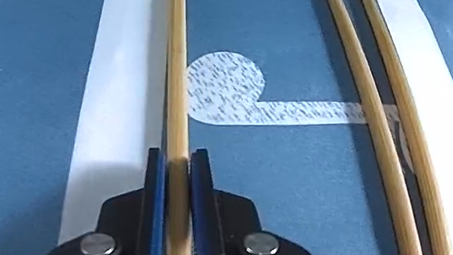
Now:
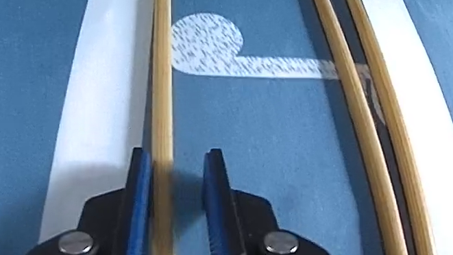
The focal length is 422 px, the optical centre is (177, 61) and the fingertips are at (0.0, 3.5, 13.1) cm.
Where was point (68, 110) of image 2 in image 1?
[77, 164]
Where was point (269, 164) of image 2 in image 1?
[294, 221]
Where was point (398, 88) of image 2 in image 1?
[426, 128]
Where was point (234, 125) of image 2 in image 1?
[256, 180]
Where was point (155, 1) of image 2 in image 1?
[169, 37]
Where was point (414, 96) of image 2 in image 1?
[441, 137]
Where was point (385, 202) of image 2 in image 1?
out of view
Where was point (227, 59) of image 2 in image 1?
[247, 105]
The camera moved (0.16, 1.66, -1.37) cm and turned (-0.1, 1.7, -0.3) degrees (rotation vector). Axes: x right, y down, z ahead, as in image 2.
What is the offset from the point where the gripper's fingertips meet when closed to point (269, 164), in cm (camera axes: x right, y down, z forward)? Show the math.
Same point in image 1: (294, 221)
Lens distortion: too large to triangulate
Depth by eye ≈ 14.1 cm
Right of the camera ≈ 3.2 cm
Down from the camera ≈ 3.6 cm
From the fingertips = (right, down, depth) - fingertips = (3.2, 3.6, 14.1) - (0.0, 3.5, 13.1) = (3.2, 0.1, 1.0) cm
Between the fingers? maybe
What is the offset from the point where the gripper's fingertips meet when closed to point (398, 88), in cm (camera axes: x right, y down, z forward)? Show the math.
Same point in image 1: (426, 128)
Lens distortion: too large to triangulate
Depth by eye ≈ 16.9 cm
Right of the camera ≈ 9.8 cm
Down from the camera ≈ 1.2 cm
From the fingertips = (right, down, depth) - fingertips = (9.8, 1.2, 16.9) - (0.0, 3.5, 13.1) = (9.8, -2.3, 3.8) cm
Between the fingers? no
